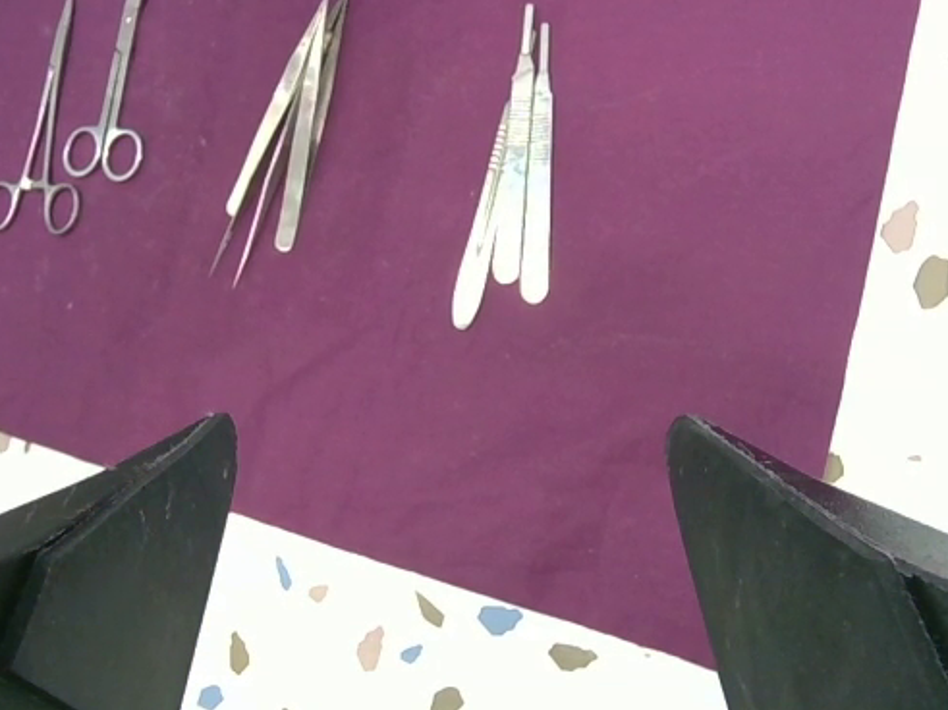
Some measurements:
The left/right displacement of the cloth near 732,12 relative to the tool tip is 11.4 centimeters to the right.
The left/right displacement of the thin silver instrument near 533,274 relative to the tool tip is 3.3 centimeters to the right.
Only counting the approach direction, the cloth is forward of the fingertip plane by 22.2 centimeters.
In the pointing direction, the distance still to close between the jaws and the thin silver instrument near 533,274 is 14.7 centimeters.
